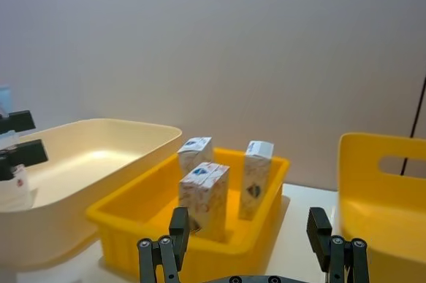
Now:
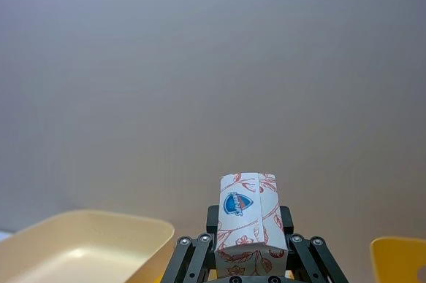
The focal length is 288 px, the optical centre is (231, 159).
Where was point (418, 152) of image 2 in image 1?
[392, 61]
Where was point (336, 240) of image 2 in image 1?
[318, 141]
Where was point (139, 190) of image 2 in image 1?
[152, 99]
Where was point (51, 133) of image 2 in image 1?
[73, 47]
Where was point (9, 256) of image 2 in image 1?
[46, 147]
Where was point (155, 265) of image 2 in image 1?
[166, 152]
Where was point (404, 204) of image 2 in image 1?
[376, 109]
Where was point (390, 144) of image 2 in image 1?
[369, 55]
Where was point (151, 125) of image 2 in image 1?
[163, 38]
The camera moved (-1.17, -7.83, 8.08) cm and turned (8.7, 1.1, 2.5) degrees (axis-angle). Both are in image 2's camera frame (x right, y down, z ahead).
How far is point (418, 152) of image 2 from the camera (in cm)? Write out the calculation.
Match in image 1: (392, 61)
Lens distortion: small
With the camera's turn undone = (392, 61) rotated by (-8.7, -1.1, -2.5) degrees = (375, 102)
Disparity in y = 102 - 152 = -50 px
Pixels from centre = 102 - 159 = -57 px
Depth = (focal length * move down - pixels from centre * move ahead) / disparity = (288 * (-7.83) - (-57) * 8.08) / (-50) = (-2255.04 - (-460.56)) / (-50) = -1794.48 / (-50) = 35.9 cm
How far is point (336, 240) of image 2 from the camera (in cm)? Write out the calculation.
Match in image 1: (318, 141)
Lens distortion: small
With the camera's turn undone = (318, 141) rotated by (-8.7, -1.1, -2.5) degrees = (312, 181)
Disparity in y = 181 - 240 = -59 px
Pixels from centre = 181 - 159 = 22 px
Depth = (focal length * move down - pixels from centre * move ahead) / disparity = (288 * (-7.83) - 22 * 8.08) / (-59) = (-2255.04 - 177.76) / (-59) = -2432.8 / (-59) = 41.2 cm
